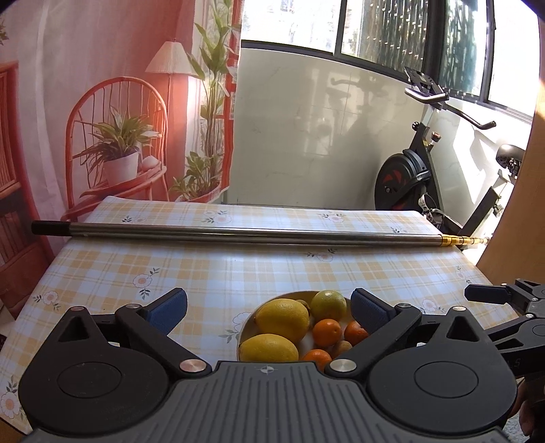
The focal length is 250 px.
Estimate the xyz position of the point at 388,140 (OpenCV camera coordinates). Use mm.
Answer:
(812, -600, 1495)

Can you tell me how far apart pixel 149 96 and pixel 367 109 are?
1273mm

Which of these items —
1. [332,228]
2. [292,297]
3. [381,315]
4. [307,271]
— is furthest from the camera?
[332,228]

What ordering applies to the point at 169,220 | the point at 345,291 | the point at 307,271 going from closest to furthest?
1. the point at 345,291
2. the point at 307,271
3. the point at 169,220

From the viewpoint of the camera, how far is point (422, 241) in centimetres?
51.2

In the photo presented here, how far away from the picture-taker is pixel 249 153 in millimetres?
1449

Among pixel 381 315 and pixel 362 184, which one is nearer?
pixel 381 315

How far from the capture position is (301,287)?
1.276ft

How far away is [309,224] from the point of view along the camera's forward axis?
55.9 centimetres

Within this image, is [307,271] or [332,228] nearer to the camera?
[307,271]

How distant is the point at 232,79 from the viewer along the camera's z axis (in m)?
1.064

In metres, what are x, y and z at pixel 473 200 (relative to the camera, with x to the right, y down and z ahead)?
(1.088, -0.157, 1.015)

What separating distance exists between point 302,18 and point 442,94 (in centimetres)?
100.0

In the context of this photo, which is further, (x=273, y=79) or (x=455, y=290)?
(x=273, y=79)

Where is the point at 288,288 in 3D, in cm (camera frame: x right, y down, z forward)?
(3.2, 8.8, 38.6)

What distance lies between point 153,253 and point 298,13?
158.1 cm

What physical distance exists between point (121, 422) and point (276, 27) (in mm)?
1700

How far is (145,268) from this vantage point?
37.7cm

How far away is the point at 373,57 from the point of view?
133.2 cm

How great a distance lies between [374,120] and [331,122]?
295 mm

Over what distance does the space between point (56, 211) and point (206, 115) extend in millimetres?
729

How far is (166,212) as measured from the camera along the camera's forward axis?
539 millimetres

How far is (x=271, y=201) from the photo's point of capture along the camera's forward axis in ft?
5.371
